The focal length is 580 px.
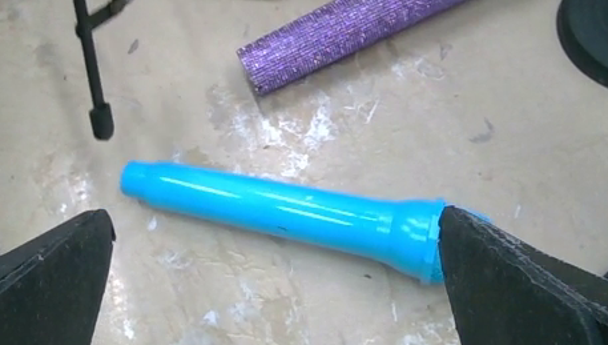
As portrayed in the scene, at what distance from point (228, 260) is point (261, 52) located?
0.14 m

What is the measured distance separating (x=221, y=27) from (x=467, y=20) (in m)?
0.19

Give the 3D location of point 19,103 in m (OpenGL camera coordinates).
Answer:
(-0.224, 0.054, -0.441)

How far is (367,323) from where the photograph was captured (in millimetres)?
351

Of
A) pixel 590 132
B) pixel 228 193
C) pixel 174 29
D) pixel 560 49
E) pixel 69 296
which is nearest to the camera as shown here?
pixel 69 296

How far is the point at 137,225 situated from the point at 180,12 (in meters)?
0.18

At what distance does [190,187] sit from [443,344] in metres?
0.18

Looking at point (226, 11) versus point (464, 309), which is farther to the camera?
point (226, 11)

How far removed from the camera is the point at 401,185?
0.38m

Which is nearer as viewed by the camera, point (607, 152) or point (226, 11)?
point (607, 152)

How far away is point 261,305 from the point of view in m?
0.36

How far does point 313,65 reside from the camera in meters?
0.40

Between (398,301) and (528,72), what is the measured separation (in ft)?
0.60

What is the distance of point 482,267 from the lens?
12.2 centimetres

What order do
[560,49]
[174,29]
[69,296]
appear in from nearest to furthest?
1. [69,296]
2. [560,49]
3. [174,29]

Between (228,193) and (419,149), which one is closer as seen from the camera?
(228,193)

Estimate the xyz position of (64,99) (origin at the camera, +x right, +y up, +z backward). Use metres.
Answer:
(-0.186, 0.057, -0.438)

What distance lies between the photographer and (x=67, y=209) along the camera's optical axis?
0.40 meters

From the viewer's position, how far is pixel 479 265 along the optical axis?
0.408 ft

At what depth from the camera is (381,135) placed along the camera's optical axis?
0.40 m

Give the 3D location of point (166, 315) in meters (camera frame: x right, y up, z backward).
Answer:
(-0.087, -0.090, -0.365)

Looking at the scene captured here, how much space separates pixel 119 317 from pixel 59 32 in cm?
24.5

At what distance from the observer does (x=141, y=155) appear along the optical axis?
0.41m
